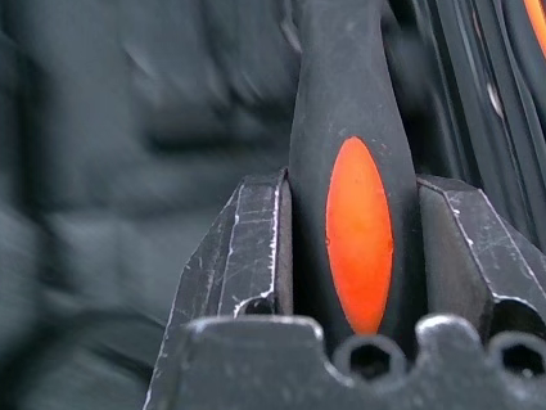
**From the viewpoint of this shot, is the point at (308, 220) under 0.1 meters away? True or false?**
true

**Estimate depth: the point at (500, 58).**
approximately 13.2 centimeters

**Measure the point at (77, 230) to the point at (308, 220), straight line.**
approximately 6.9 centimeters

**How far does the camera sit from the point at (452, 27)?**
approximately 13.5 centimeters

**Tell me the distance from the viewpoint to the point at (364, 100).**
approximately 9.0 centimeters

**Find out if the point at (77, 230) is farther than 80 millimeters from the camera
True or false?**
true

